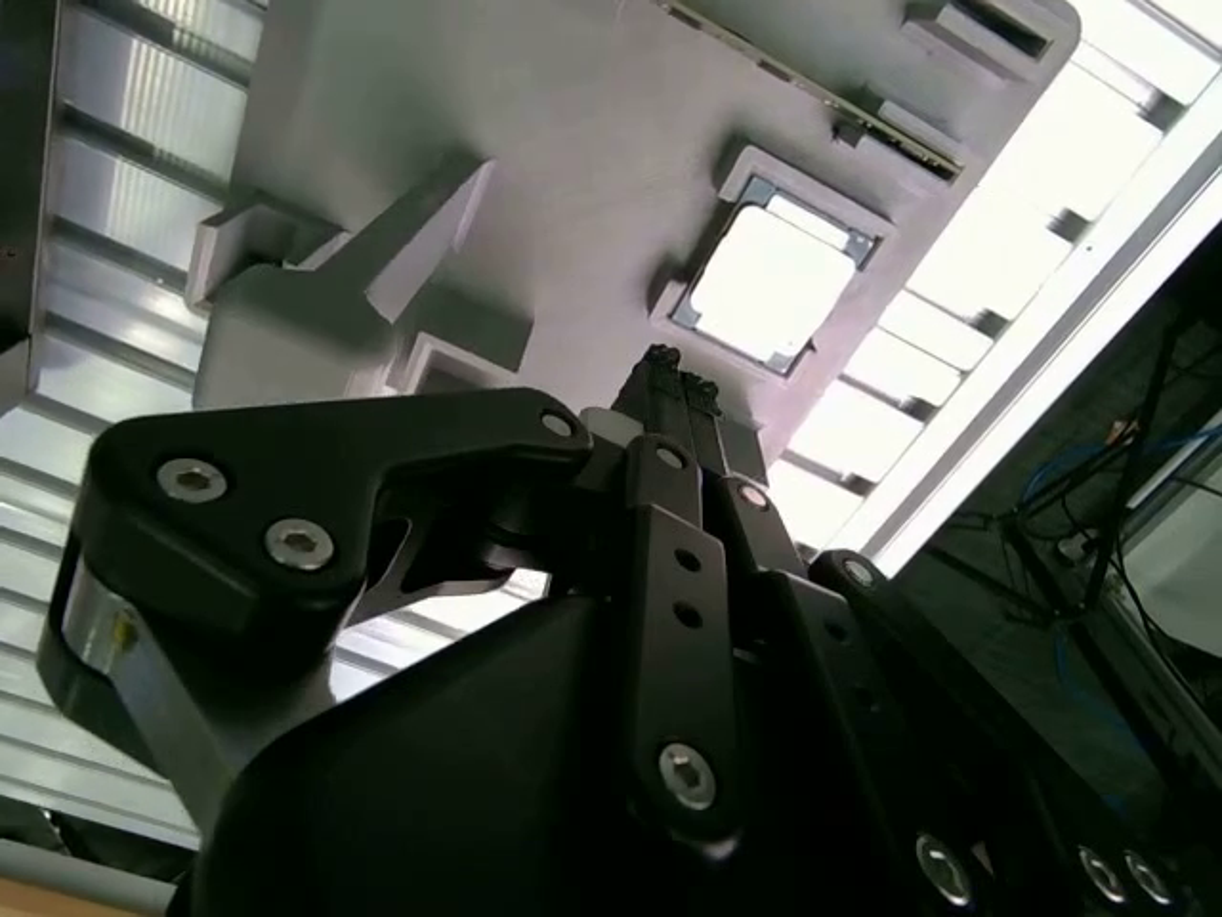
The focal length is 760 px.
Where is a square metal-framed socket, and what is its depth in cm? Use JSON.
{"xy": [795, 243], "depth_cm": 23.8}
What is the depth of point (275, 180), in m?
0.249
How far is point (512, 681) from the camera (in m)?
0.073
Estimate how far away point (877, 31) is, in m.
0.219
